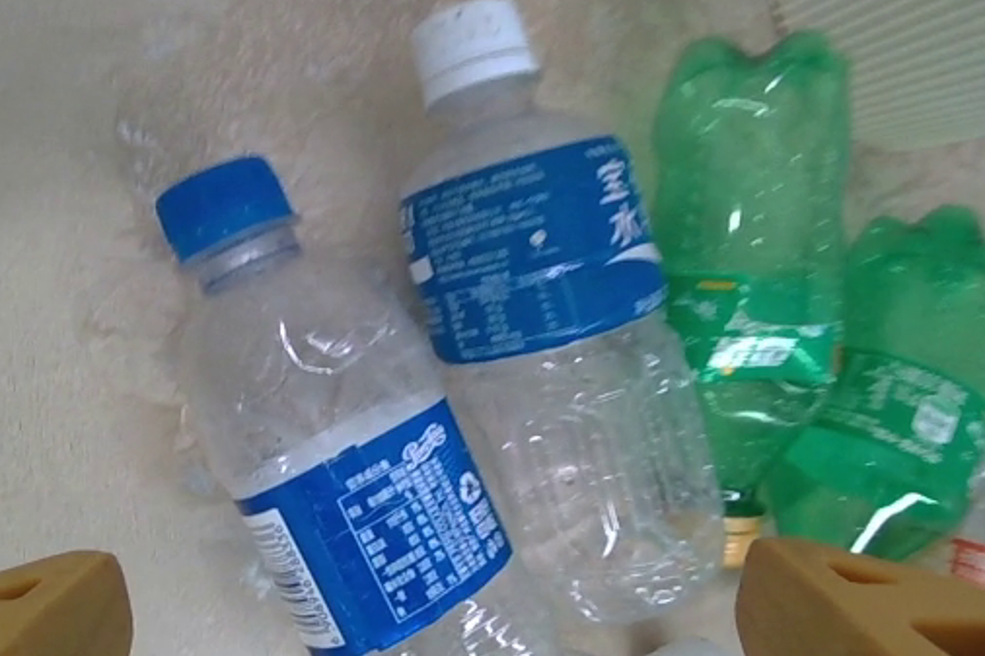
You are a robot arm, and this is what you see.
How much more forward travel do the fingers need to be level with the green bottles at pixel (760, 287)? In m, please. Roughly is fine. 0.13 metres
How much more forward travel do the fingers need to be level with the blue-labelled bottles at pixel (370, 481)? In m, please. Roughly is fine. 0.06 metres
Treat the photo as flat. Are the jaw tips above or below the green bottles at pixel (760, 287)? below
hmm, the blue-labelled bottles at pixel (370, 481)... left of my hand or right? left
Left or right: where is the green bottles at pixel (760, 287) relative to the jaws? right
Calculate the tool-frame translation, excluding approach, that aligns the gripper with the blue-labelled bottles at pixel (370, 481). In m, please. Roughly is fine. left: 0.01 metres and down: 0.04 metres
